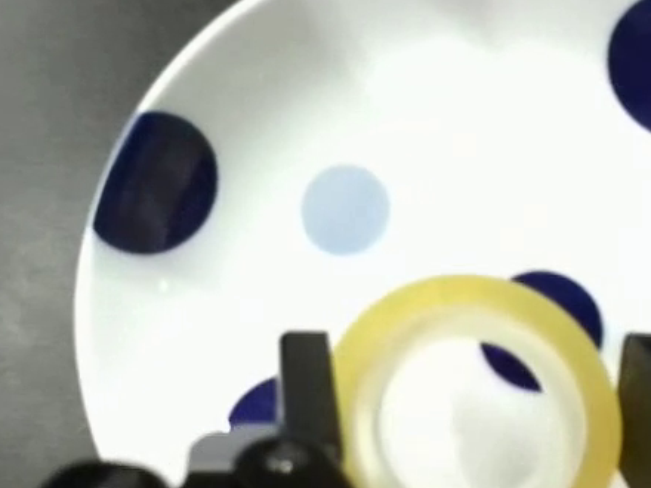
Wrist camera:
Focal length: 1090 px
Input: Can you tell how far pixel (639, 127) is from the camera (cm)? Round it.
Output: The camera is 20 cm from pixel (639, 127).
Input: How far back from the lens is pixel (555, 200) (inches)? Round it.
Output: Looks like 8 in.
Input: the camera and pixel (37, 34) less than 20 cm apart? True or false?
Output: false
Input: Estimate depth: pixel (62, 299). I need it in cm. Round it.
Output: Maybe 24 cm.
